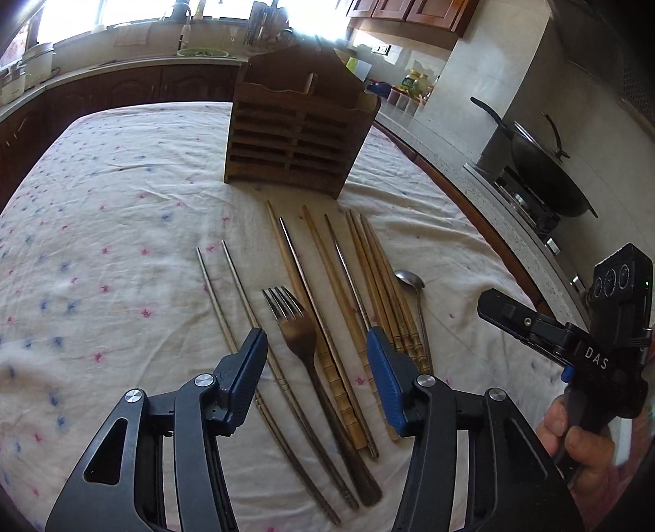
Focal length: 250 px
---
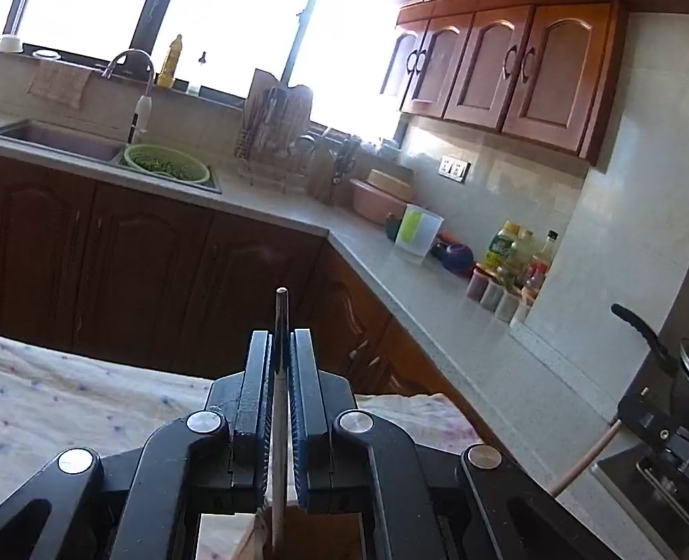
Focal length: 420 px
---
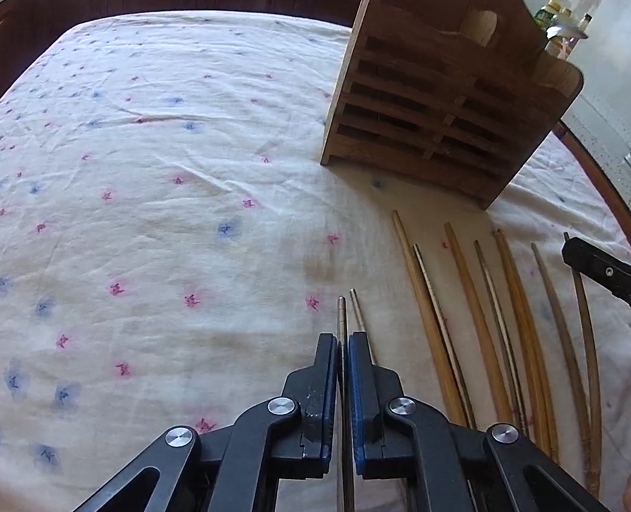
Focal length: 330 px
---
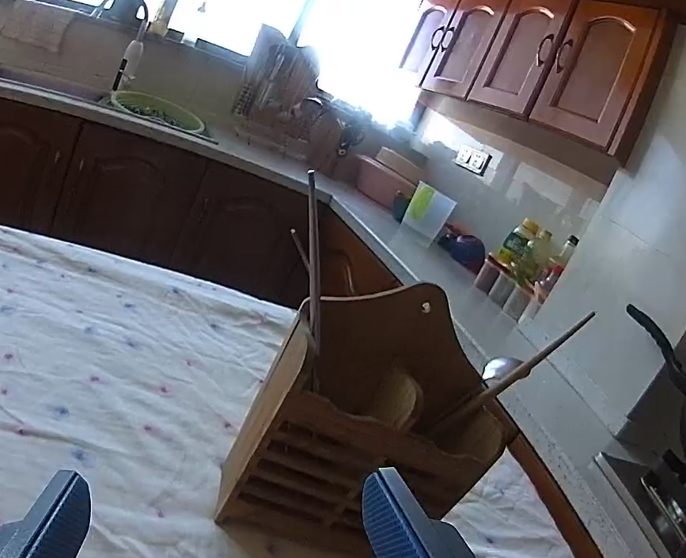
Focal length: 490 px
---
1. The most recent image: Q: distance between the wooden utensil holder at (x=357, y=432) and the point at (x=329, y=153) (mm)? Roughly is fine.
About 1591 mm apart.
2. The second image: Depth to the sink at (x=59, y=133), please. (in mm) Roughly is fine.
I'd say 1206 mm.
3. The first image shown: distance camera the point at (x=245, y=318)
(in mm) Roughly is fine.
Close to 168 mm.
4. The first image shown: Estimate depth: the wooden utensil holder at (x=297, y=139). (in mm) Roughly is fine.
I'd say 241 mm.
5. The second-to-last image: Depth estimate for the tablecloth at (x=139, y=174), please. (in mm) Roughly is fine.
Roughly 182 mm from the viewpoint.
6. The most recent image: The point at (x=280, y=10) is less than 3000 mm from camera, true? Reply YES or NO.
YES
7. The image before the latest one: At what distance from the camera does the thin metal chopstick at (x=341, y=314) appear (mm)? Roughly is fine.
161 mm, roughly.
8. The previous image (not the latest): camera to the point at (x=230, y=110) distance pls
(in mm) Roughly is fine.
237 mm.
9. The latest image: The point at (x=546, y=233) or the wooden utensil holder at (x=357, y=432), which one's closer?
Going with the wooden utensil holder at (x=357, y=432).
